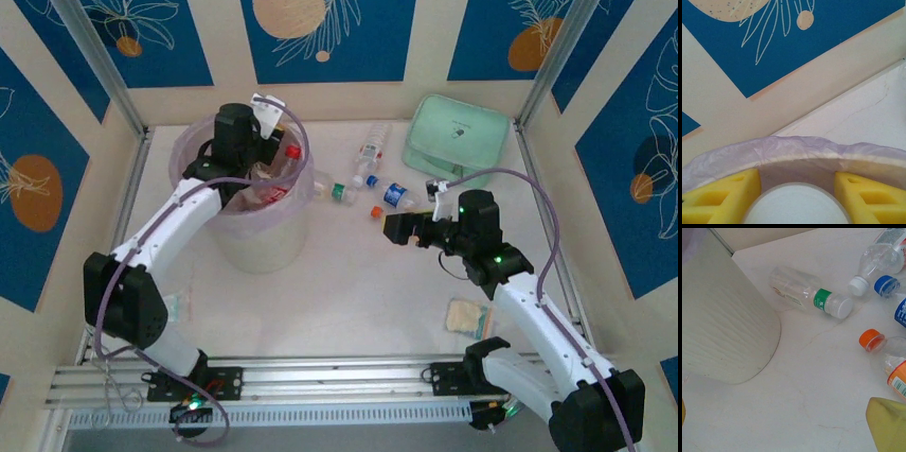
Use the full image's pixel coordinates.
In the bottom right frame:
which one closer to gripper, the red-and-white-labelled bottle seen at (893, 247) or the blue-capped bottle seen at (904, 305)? The blue-capped bottle
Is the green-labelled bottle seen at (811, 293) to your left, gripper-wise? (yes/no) No
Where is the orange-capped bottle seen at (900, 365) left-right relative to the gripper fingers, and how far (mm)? 141 mm to the right
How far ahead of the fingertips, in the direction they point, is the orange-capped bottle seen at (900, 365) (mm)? 102 mm
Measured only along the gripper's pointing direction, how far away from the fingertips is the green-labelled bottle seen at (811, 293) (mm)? 284 mm
